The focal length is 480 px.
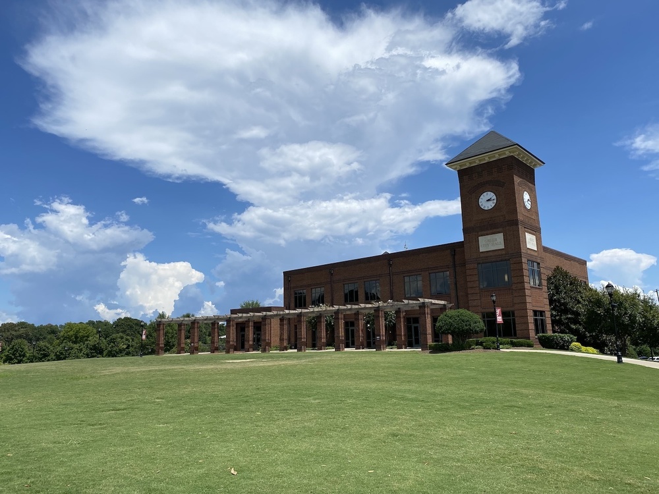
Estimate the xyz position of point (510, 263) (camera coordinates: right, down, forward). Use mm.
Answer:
(15126, 1405, 40250)

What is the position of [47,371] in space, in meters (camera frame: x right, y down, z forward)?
(-15.02, 6.66, 25.67)

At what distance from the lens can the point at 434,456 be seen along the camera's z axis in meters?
7.52

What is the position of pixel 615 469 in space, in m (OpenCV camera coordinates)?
(4.18, 3.25, 7.04)

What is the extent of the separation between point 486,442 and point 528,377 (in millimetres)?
11111

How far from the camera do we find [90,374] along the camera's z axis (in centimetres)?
2272

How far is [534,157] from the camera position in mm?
43375

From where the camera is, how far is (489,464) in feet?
23.6

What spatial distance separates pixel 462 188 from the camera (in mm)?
43969

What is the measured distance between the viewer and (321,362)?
82.5ft

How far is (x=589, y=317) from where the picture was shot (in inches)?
1497

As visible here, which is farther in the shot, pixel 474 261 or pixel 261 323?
pixel 261 323

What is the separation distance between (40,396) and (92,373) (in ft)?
30.0

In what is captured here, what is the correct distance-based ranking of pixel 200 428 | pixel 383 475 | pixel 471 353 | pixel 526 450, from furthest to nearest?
1. pixel 471 353
2. pixel 200 428
3. pixel 526 450
4. pixel 383 475

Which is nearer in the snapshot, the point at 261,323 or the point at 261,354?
the point at 261,354

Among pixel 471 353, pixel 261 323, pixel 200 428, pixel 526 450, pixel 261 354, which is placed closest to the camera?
pixel 526 450

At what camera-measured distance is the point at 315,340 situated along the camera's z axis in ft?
184

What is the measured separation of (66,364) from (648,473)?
115 ft

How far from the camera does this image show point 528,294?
3950 centimetres

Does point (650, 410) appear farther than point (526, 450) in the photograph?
Yes

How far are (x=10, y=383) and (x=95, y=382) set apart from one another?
161 inches

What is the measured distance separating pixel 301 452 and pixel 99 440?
3.72m

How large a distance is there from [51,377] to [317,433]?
57.3 ft
